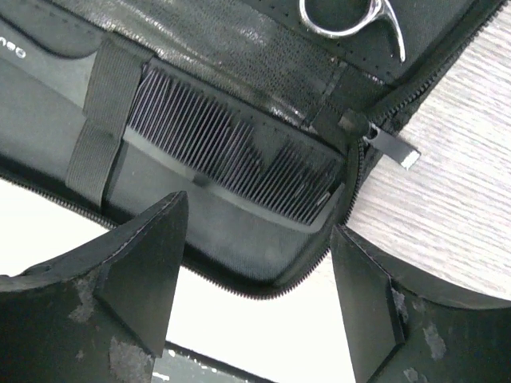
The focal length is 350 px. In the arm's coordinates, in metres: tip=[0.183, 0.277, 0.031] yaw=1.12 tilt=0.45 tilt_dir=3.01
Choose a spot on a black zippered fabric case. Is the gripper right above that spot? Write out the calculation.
Black zippered fabric case: at (117, 103)
Going straight down, the gripper lands at: (258, 220)
Gap right in the picture ≈ -0.059 m
Gap up in the picture ≈ 0.051 m
Picture right, in the arm's axes = (cos(yaw), sin(yaw)) = (cos(1.12), sin(1.12)) = (0.436, 0.900)
Picture up, in the arm's axes = (-sin(yaw), cos(yaw)) = (-0.900, 0.436)
Move = gap right × picture right + gap up × picture up = -0.059 × (0.436, 0.900) + 0.051 × (-0.900, 0.436) = (-0.072, -0.031) m
New position = tip + move = (0.183, 0.277) + (-0.072, -0.031) = (0.111, 0.246) m
Length of the move = √((-0.072)² + (-0.031)²) = 0.078 m
Lined up (within 0.02 m)? 0.078 ≥ 0.02, so no
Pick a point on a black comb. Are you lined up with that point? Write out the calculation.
Black comb: at (280, 171)
Going straight down, the gripper lands at: (258, 220)
Gap right in the picture ≈ 0.009 m
Gap up in the picture ≈ 0.024 m
Picture right, in the arm's axes = (cos(yaw), sin(yaw)) = (cos(1.12), sin(1.12)) = (0.436, 0.900)
Picture up, in the arm's axes = (-sin(yaw), cos(yaw)) = (-0.900, 0.436)
Move = gap right × picture right + gap up × picture up = 0.009 × (0.436, 0.900) + 0.024 × (-0.900, 0.436) = (-0.018, 0.019) m
New position = tip + move = (0.183, 0.277) + (-0.018, 0.019) = (0.165, 0.296) m
Length of the move = √((-0.018)² + 0.019²) = 0.026 m
Lined up (within 0.02 m)? 0.026 ≥ 0.02, so no
